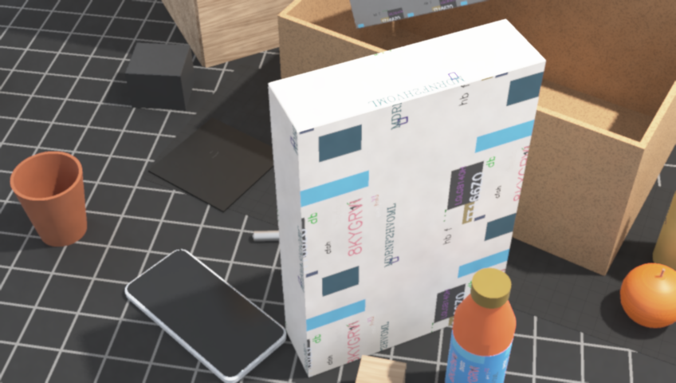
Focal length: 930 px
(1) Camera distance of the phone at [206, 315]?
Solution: Its depth is about 0.872 metres.
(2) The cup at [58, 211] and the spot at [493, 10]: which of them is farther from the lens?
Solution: The spot at [493, 10], by depth.
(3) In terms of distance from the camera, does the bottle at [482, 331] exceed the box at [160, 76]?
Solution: no
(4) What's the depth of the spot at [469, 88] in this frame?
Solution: 0.664 metres from the camera.
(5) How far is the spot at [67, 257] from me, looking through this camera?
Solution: It's about 0.934 metres away.
